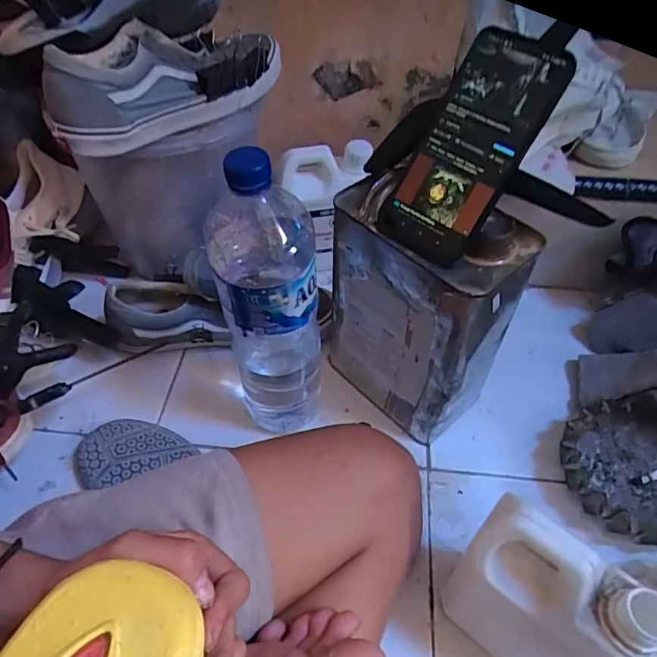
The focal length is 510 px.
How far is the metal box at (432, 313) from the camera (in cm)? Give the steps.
Opposite edges: (505, 213), (409, 435)
Real size: about 24.6 cm
Apparent size = sqrt((505 - 409)^2 + (435 - 213)^2) = 242 px
Distance from the camera = focal length * real size / apparent size = 510 * 24.6 / 242 = 51.8 cm
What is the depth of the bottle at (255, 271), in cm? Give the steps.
Opposite edges: (251, 145), (278, 433)
Real size: about 25.9 cm
Apparent size = sqrt((278 - 251)^2 + (433 - 145)^2) = 289 px
Distance from the camera = focal length * real size / apparent size = 510 * 25.9 / 289 = 45.7 cm
